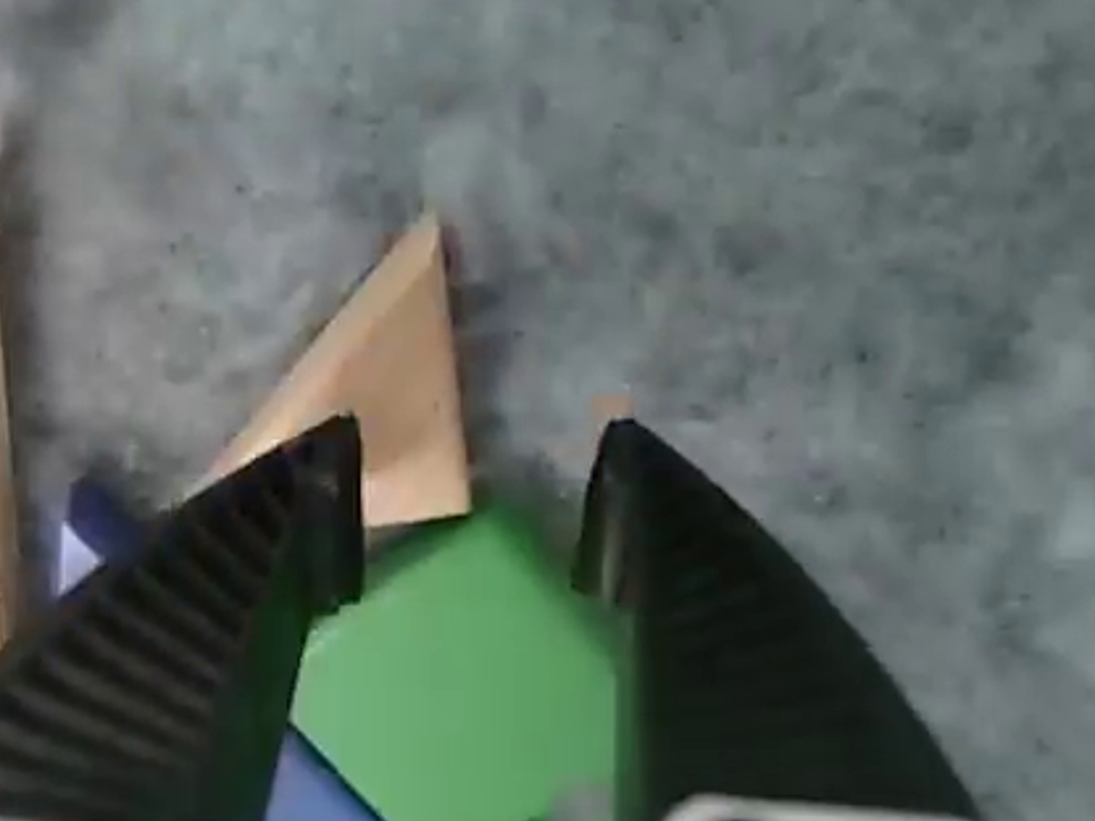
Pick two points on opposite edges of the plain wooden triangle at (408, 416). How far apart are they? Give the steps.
True size ~ 2.1 cm
Edge pixels: (317, 341), (468, 465)
Apparent size = sqrt((468 - 317)**2 + (465 - 341)**2) = 195 px
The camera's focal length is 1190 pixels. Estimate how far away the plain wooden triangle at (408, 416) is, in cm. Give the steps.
Distance = focal length * true size / apparent size = 1190 * 2.1 / 195 = 12.8 cm
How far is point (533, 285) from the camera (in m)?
0.128
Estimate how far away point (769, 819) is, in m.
0.074
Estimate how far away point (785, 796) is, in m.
0.078
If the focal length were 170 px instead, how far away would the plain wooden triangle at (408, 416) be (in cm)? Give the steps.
Distance = focal length * true size / apparent size = 170 * 2.1 / 195 = 1.8 cm
